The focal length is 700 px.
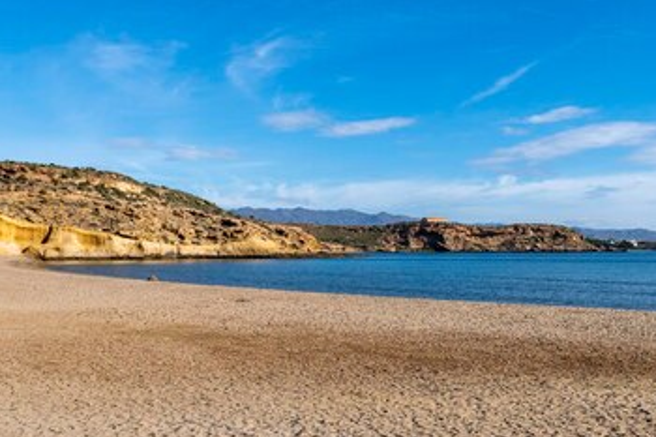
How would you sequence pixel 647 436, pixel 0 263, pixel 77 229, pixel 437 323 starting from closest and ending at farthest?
pixel 647 436 → pixel 437 323 → pixel 0 263 → pixel 77 229

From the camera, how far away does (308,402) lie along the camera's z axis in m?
12.0

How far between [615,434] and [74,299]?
25.8 m

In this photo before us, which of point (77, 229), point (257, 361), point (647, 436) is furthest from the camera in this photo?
point (77, 229)

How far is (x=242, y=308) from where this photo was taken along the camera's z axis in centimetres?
2850

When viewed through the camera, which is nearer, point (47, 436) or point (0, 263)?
point (47, 436)

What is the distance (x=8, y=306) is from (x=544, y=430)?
73.4 ft

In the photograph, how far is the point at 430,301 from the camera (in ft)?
108

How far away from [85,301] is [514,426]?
23628 mm

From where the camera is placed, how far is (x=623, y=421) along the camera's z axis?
10379 millimetres

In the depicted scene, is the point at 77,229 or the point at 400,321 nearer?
the point at 400,321

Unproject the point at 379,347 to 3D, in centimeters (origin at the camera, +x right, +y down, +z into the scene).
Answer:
(139, 343, 1844)

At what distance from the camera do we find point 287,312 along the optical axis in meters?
27.3

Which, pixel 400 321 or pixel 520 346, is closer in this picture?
pixel 520 346

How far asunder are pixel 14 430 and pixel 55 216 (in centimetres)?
7490

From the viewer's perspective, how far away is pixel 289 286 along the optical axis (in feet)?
156

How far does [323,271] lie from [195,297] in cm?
3652

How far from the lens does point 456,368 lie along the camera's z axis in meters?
15.3

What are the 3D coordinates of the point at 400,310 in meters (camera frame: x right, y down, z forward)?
(2.98, 3.77, 28.39)

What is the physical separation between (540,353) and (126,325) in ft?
41.6

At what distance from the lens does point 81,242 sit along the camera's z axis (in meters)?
77.8

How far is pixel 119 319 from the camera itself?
2388 centimetres

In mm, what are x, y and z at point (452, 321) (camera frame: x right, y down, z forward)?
(4420, 3656, 24402)
